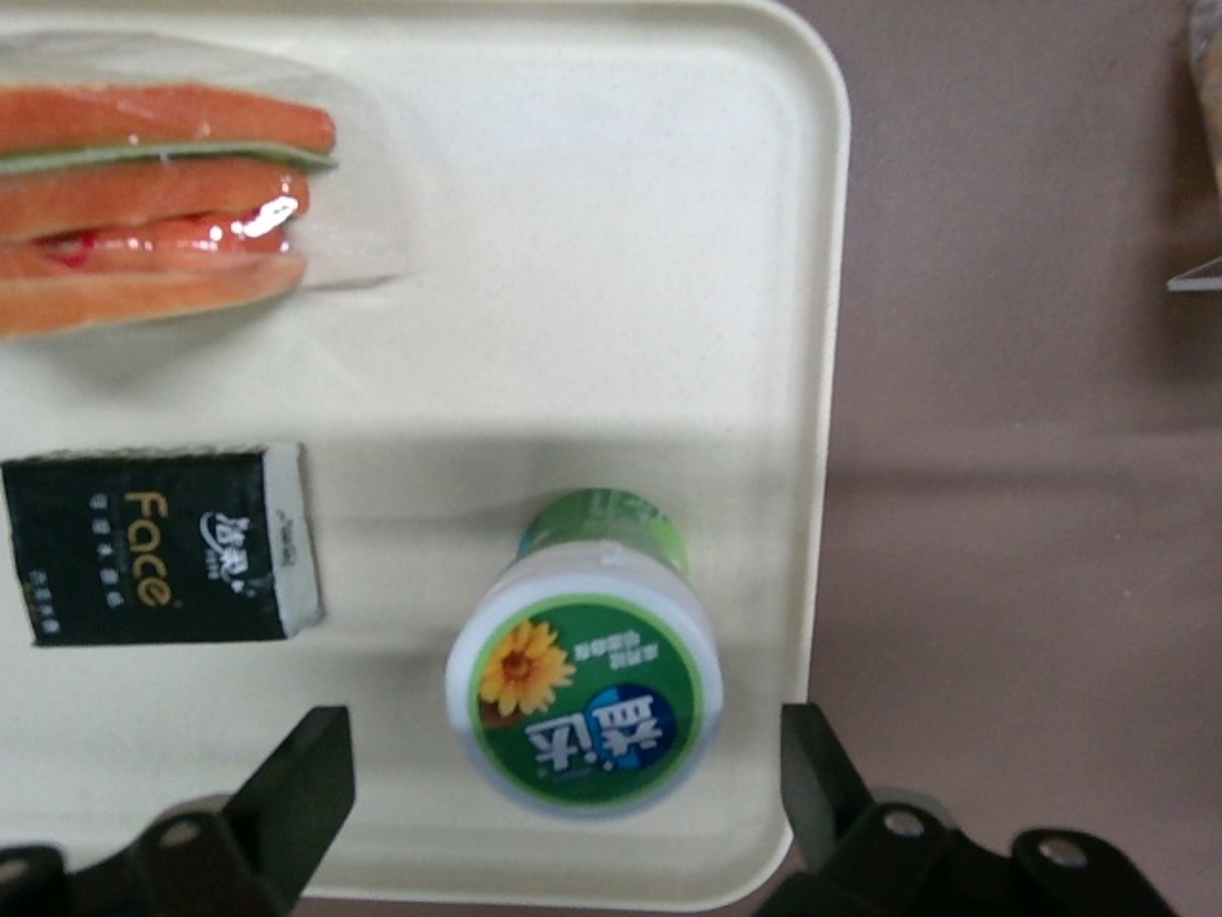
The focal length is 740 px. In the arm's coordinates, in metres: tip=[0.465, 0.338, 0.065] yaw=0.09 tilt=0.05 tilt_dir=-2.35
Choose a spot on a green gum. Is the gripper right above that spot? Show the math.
Green gum: pixel (583, 690)
Going straight down, the gripper lands at: (573, 712)
Gap right in the image ≈ 0.004 m
Gap up in the image ≈ 0.011 m
Image right, in the arm's axes = (cos(yaw), sin(yaw)) = (cos(0.09), sin(0.09)) = (0.996, 0.090)
Image up, in the arm's axes = (-sin(yaw), cos(yaw)) = (-0.090, 0.996)
Move = gap right × image right + gap up × image up = 0.004 × (0.996, 0.090) + 0.011 × (-0.090, 0.996) = (0.003, 0.011) m
Goal = tip + move = (0.465, 0.338) + (0.003, 0.011) = (0.468, 0.349) m
Distance to move = √(0.003² + 0.011²) = 0.011 m
Lined up (within 0.02 m)? 0.011 < 0.02, so yes
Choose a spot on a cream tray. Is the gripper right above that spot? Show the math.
Cream tray: pixel (631, 230)
Going straight down, the gripper lands at: (573, 712)
Gap right in the image ≈ 0.013 m
Gap up in the image ≈ 0.107 m
Image right, in the arm's axes = (cos(yaw), sin(yaw)) = (cos(0.09), sin(0.09)) = (0.996, 0.090)
Image up, in the arm's axes = (-sin(yaw), cos(yaw)) = (-0.090, 0.996)
Move = gap right × image right + gap up × image up = 0.013 × (0.996, 0.090) + 0.107 × (-0.090, 0.996) = (0.003, 0.108) m
Goal = tip + move = (0.465, 0.338) + (0.003, 0.108) = (0.468, 0.446) m
Distance to move = √(0.003² + 0.108²) = 0.108 m
Lined up (within 0.02 m)? 0.108 ≥ 0.02, so no
